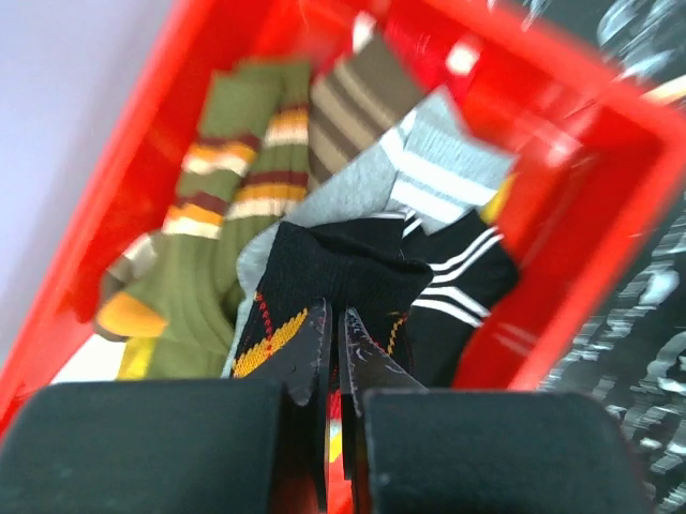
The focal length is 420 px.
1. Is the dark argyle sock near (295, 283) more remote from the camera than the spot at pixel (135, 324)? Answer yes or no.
No
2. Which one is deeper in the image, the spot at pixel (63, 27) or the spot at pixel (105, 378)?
The spot at pixel (105, 378)
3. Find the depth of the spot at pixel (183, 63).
Approximately 10 inches
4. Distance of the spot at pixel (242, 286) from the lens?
Approximately 10 inches
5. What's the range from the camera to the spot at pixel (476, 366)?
Approximately 12 inches
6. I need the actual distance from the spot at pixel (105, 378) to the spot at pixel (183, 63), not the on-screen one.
Approximately 9 inches
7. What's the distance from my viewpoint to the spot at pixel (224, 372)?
Approximately 11 inches
